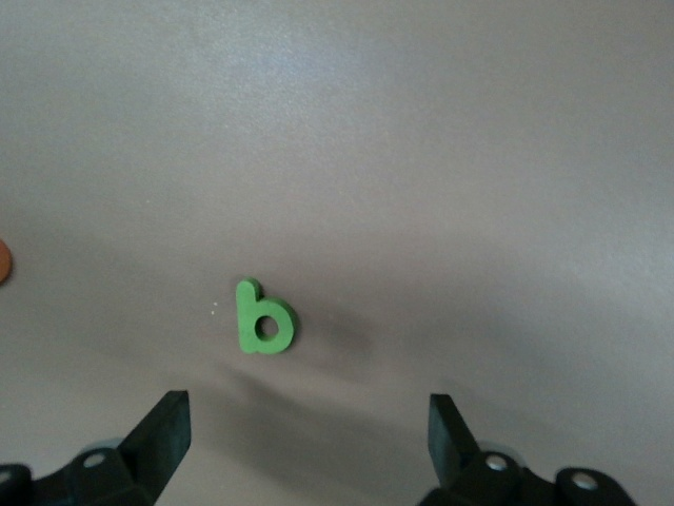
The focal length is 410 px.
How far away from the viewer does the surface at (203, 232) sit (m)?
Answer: 0.178 m
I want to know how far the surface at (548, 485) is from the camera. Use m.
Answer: 0.102 m
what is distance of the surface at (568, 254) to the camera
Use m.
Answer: 0.170 m
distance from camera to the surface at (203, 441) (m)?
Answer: 0.195 m
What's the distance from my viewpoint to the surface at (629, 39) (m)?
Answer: 0.155 m
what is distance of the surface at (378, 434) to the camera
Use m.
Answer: 0.189 m
